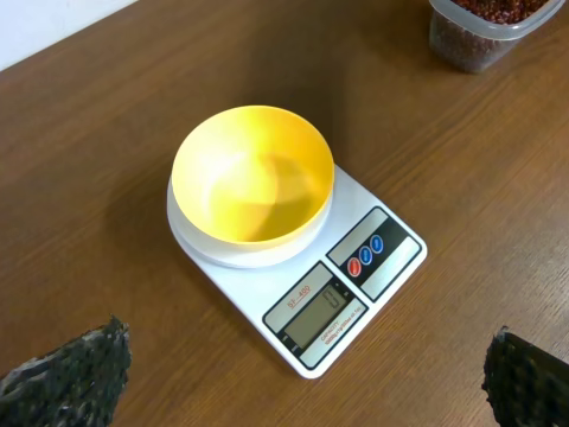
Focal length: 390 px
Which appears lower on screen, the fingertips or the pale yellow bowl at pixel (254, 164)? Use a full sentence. The fingertips are lower in the image.
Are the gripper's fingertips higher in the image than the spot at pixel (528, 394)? Yes.
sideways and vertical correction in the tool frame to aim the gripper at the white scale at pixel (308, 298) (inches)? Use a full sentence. The gripper should go 0.1 in to the left and 4.9 in down.
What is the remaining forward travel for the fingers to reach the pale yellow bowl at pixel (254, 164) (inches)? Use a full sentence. Moving straight along its axis, the tool tip reaches the level of the pale yellow bowl at pixel (254, 164) after 9.8 in.
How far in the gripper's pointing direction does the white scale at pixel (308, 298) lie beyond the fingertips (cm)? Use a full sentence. The forward distance from the fingertips along the gripper's pointing direction to the white scale at pixel (308, 298) is 17.7 cm.
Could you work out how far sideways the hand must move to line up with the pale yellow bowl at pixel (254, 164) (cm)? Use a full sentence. The lateral move that lines the hand up with the pale yellow bowl at pixel (254, 164) is 5.1 cm to the left.
